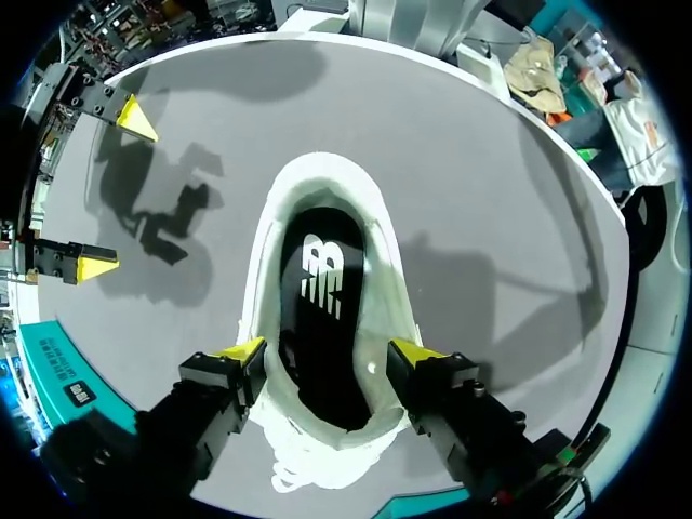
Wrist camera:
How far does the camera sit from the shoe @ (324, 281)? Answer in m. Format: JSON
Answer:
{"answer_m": 0.161}
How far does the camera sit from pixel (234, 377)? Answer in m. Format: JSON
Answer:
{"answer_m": 0.062}
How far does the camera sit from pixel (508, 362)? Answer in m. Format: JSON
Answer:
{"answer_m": 0.200}
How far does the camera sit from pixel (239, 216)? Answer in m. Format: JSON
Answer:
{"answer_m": 0.203}
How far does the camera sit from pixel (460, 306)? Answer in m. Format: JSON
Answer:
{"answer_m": 0.203}
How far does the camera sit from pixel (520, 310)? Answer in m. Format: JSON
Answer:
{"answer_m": 0.204}
